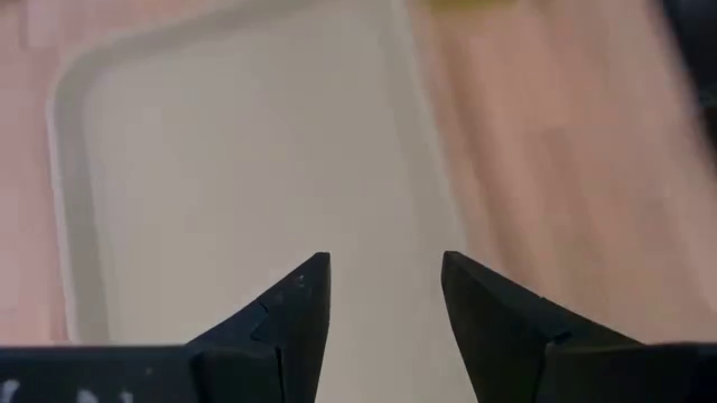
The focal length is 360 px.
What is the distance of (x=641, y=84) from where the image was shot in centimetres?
30.5

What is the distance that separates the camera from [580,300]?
11.25 inches

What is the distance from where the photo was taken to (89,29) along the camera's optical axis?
385 millimetres

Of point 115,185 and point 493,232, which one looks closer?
point 493,232

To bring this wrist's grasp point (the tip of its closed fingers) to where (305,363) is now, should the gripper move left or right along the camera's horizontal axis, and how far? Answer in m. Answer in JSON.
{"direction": "left", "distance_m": 0.021}

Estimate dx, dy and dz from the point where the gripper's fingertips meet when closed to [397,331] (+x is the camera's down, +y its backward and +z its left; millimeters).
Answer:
(89, -199, -20)

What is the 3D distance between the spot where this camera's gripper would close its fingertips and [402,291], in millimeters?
212

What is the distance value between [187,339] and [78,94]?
0.279m

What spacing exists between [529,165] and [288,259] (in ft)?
0.745

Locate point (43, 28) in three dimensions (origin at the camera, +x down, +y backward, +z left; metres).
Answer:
(-0.192, -0.391, 0.346)

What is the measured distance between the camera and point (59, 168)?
0.372m

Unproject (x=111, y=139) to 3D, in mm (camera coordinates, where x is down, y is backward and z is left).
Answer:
(-67, -367, 255)

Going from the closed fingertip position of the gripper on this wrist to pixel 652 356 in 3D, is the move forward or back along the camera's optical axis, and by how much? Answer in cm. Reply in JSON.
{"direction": "back", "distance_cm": 6.8}

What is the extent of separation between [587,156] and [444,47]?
0.512 ft

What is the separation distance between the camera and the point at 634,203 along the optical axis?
29.4cm

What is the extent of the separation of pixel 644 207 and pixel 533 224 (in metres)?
0.088

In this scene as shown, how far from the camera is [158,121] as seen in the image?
36.3 centimetres

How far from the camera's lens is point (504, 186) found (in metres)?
0.308

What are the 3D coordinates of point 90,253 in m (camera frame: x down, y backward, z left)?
(0.048, -0.357, 0.270)

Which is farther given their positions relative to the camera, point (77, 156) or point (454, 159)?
point (77, 156)

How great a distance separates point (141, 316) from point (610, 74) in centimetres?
47.4

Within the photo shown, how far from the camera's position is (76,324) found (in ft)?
1.138

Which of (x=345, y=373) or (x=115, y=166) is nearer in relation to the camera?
(x=345, y=373)

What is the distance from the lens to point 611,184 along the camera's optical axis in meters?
0.299

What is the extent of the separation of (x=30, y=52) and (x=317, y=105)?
1.082 ft
